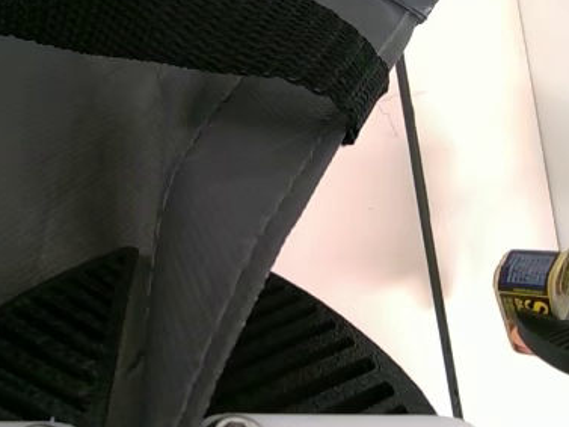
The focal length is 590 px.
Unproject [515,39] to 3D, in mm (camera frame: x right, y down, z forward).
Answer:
(288, -219, 781)

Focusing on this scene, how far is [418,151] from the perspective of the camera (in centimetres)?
59.9

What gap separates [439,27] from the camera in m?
0.65

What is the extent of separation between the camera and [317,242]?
0.48m

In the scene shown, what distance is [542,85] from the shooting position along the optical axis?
79.3cm

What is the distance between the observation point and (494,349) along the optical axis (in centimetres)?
65.6

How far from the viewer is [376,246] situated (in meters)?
0.54

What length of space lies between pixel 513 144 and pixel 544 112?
90mm

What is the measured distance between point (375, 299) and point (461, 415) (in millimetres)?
171

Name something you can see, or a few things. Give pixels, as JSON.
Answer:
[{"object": "bag", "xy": [249, 216]}]

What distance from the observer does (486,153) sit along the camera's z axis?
2.272 feet

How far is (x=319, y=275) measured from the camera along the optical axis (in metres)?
0.48

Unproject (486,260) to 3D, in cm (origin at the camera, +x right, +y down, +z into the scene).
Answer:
(21.5, 5.1, 66.5)
